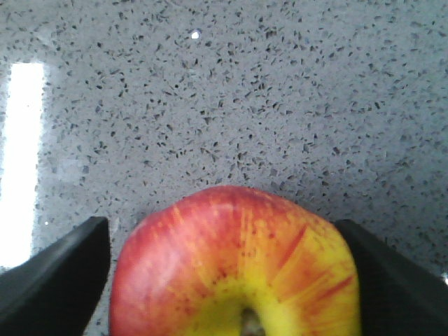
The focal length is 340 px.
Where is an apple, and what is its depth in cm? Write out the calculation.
Location: (232, 262)
Opposite edges: (118, 260), (353, 260)
Span in the image = 353 - 118 = 235 px
Real span: about 6.1 cm
Depth = focal length * real span / span in the image = 340 * 6.1 / 235 = 8.8 cm
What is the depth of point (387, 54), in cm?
15.6
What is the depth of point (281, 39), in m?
0.155
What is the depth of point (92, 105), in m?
0.150
